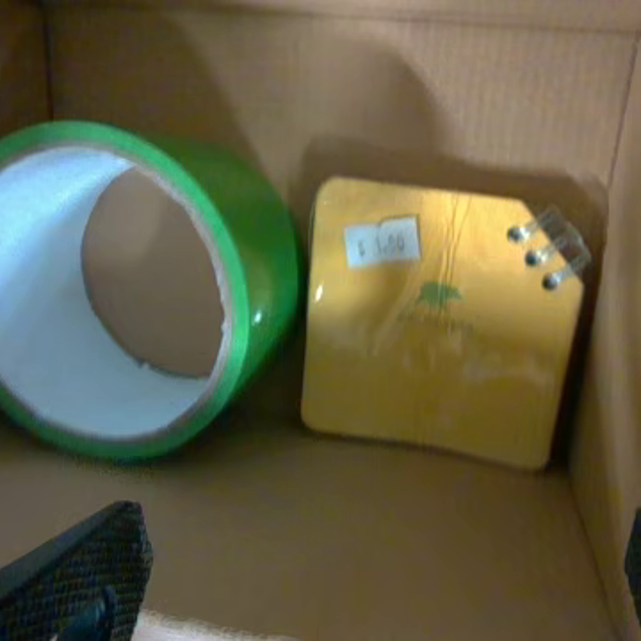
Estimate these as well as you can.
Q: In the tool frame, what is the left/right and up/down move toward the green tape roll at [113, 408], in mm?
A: Left by 85 millimeters, down by 27 millimeters
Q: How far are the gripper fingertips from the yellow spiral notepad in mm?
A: 91 millimeters
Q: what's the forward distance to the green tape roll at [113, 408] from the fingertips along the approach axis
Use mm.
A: 77 millimeters
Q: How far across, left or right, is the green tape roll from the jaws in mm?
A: Left by 85 millimeters
